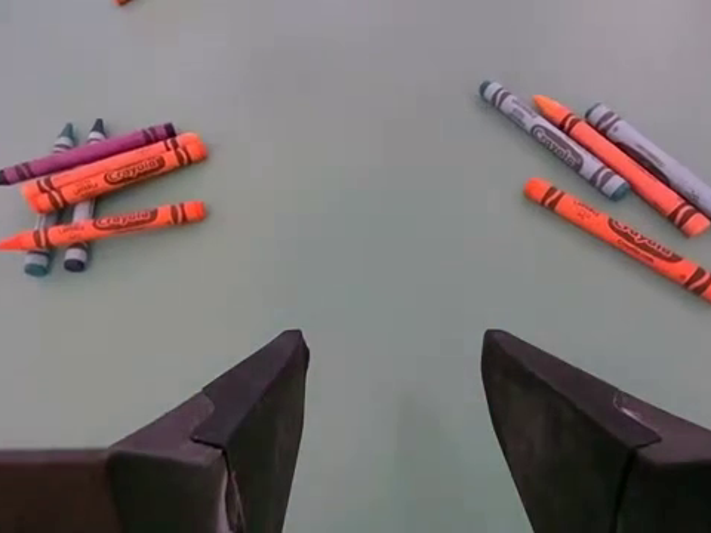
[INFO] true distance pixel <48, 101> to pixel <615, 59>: 31.4 centimetres
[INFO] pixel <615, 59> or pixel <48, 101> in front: pixel <615, 59>
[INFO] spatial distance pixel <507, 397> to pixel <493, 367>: 0.8 centimetres
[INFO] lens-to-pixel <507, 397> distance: 9.2 centimetres
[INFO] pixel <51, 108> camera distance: 27.7 centimetres
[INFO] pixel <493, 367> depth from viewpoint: 9.8 centimetres
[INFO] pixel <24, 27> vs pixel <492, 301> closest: pixel <492, 301>
